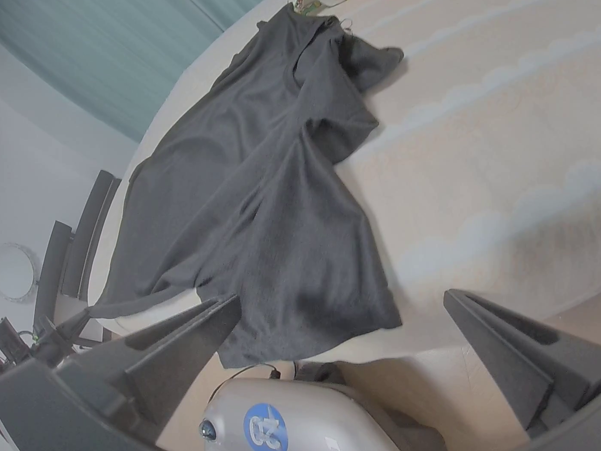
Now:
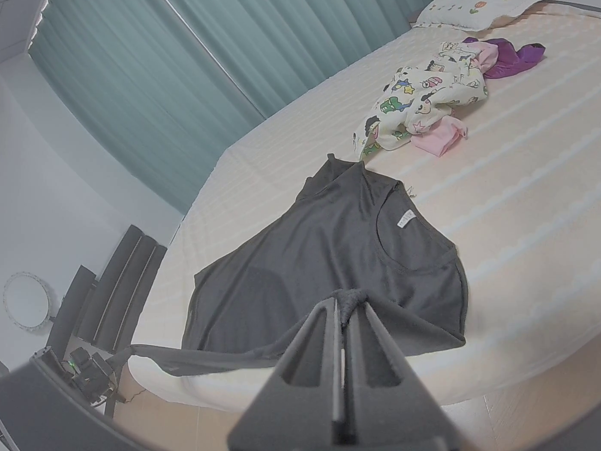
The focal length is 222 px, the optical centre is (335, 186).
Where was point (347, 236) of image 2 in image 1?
[254, 99]
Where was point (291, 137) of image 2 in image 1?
[239, 35]
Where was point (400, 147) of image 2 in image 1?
[345, 0]
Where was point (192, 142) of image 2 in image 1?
[152, 72]
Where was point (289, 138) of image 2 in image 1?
[237, 36]
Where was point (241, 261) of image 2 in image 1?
[158, 165]
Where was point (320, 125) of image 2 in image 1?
[268, 14]
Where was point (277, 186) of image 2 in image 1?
[211, 80]
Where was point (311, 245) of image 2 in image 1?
[216, 123]
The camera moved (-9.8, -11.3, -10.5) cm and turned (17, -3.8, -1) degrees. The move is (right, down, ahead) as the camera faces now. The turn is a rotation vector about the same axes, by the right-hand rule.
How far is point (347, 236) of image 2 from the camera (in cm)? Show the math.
In image 1: (254, 99)
Lens distortion: too large to triangulate
Depth by eye: about 37.8 cm
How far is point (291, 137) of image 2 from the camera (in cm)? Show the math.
In image 1: (239, 35)
Lens distortion: too large to triangulate
Depth by eye: about 89.2 cm
